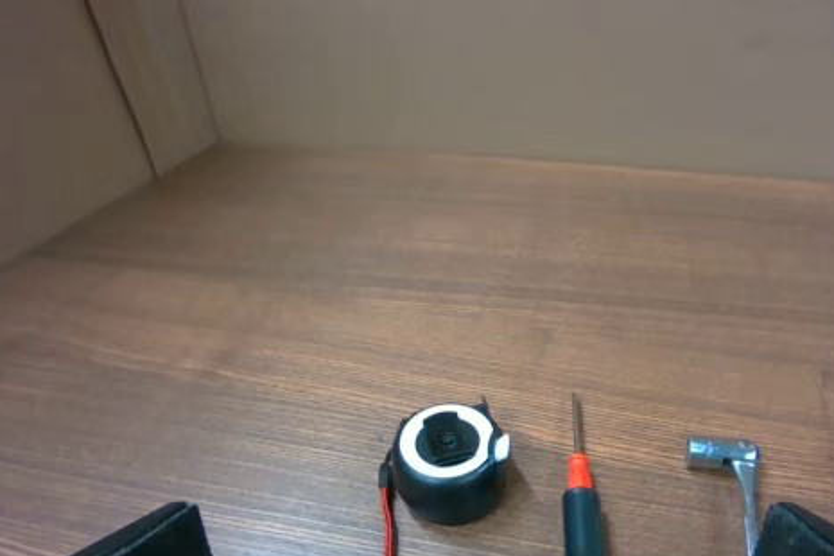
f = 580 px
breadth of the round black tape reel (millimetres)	52
